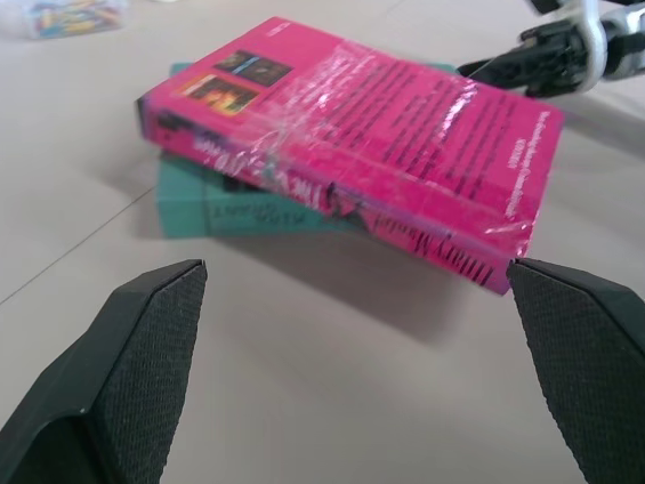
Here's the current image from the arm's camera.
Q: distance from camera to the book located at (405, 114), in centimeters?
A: 27.2 cm
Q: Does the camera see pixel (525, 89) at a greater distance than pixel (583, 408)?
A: Yes
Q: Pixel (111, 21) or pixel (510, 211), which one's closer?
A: Pixel (510, 211)
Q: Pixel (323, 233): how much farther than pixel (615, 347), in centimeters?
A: 19.9 cm
